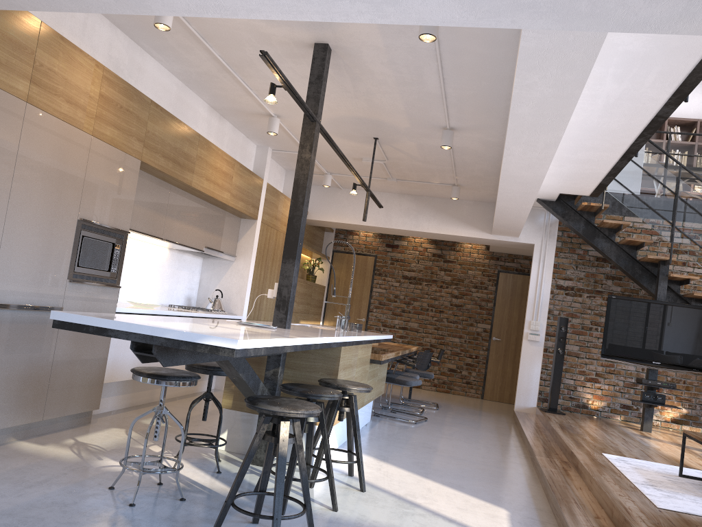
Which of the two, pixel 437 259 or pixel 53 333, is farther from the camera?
pixel 437 259

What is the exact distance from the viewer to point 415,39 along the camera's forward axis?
3.91 m

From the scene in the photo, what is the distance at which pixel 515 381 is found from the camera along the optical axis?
32.2ft

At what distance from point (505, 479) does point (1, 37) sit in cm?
434

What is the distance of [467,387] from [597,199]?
3668 millimetres

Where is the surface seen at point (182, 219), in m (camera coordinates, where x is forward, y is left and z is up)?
(5.75, 1.59, 0.50)

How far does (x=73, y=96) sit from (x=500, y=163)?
425 centimetres

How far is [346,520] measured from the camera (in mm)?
3166

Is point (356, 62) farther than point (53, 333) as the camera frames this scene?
Yes

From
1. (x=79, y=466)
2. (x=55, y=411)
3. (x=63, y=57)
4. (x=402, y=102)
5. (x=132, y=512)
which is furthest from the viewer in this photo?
(x=402, y=102)

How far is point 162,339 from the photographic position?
2366 millimetres

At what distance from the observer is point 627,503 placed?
3550 mm

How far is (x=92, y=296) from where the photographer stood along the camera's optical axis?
424cm

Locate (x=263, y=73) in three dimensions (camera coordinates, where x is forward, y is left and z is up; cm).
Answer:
(487, 70, 159)

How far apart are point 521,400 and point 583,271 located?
191 centimetres

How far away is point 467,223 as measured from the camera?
8473 mm

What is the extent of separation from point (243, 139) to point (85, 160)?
292cm

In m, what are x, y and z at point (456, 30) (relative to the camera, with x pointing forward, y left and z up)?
(3.72, -0.65, 1.48)

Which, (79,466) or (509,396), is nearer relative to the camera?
(79,466)

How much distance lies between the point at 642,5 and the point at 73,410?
4.05m

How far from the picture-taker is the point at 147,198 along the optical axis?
202 inches

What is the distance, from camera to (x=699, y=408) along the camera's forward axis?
7658mm

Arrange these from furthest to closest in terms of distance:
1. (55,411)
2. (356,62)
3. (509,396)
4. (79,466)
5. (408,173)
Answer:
1. (509,396)
2. (408,173)
3. (356,62)
4. (55,411)
5. (79,466)
